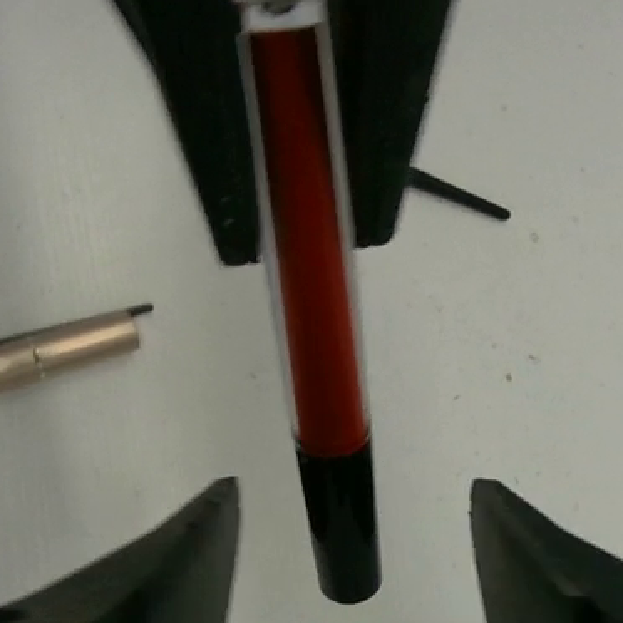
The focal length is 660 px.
If this photo were printed as a transparency, would the tube at x=54, y=354 appear on the left or right when viewed face-down?
=> right
If the gripper moved sideways into the tube at x=54, y=354, which side of the gripper, right or left, would trail behind the contact, as the camera sees it?
=> right
To measure how far the brush at x=458, y=196 is from the gripper, holding the tape's zero end at the brush at x=458, y=196, which way would the tape run as seen from the camera, left or right?
=> left
Looking from the bottom of the picture upward, is the brush at x=458, y=196 seen earlier than the tube at x=54, y=354?
=> no
Going to the brush at x=458, y=196 and then back again, does the gripper move leftward first, in the camera's view?
=> no
